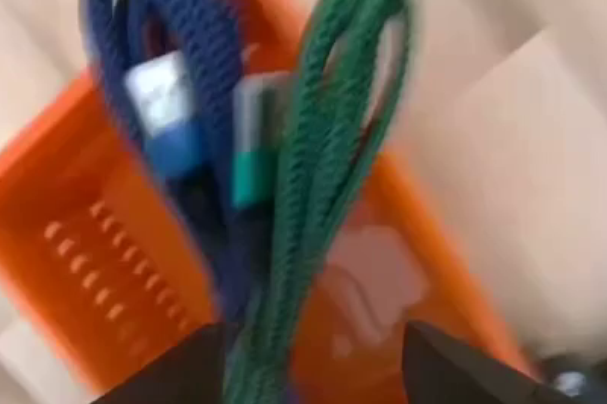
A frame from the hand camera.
<question>lateral delta fingertips to the orange bin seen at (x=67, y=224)
In mm, please.</question>
<answer>82 millimeters left</answer>
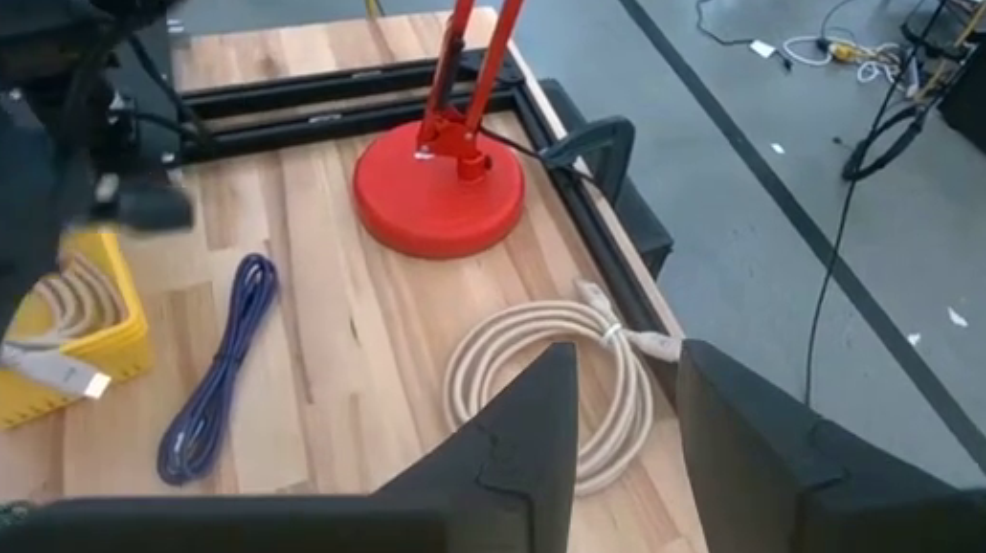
<question>lateral delta fingertips to the yellow basket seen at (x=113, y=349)
In mm, please.</question>
<answer>302 millimeters left</answer>
